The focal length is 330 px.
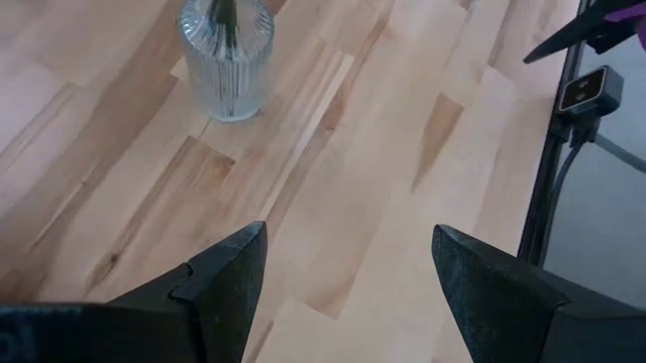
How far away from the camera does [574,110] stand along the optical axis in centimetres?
34.7

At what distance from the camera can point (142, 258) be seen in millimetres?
237

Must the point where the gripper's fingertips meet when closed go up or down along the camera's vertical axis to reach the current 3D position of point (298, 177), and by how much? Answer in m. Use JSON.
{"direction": "up", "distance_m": 0.025}

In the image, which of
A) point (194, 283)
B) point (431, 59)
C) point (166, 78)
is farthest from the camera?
point (431, 59)

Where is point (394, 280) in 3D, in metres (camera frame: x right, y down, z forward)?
(0.059, 0.082, 0.278)

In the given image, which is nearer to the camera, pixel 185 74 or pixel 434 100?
pixel 185 74

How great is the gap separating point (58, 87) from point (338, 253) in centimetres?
25.8

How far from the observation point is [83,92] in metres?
0.26

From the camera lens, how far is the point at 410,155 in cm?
31.2

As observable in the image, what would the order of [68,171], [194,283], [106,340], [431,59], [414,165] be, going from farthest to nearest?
[431,59] → [414,165] → [68,171] → [194,283] → [106,340]

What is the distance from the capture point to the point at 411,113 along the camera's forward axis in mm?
325

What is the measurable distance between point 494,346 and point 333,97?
0.26m

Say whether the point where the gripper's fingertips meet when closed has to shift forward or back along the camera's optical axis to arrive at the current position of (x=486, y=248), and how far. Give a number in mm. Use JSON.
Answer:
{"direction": "back", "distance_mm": 23}

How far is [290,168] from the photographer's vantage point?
281 millimetres

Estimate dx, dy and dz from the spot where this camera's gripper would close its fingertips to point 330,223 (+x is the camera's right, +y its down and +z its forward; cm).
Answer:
(-0.6, 1.4, 16.8)

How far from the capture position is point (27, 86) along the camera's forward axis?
24.7 cm

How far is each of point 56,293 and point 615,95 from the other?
51.3 centimetres

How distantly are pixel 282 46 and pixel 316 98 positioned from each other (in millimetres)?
60

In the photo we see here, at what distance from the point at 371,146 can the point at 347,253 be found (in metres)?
0.10

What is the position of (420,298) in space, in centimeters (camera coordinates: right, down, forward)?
(8.2, 9.8, 27.9)

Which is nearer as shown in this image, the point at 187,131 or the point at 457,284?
the point at 457,284

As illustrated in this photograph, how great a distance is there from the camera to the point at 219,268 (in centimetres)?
7.2

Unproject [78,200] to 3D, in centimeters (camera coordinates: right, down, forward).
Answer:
(-18.0, 1.1, 23.6)

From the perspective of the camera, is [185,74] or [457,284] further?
[185,74]

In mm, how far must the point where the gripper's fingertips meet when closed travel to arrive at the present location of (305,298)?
166

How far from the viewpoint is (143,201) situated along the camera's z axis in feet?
0.81

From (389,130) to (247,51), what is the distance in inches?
6.19
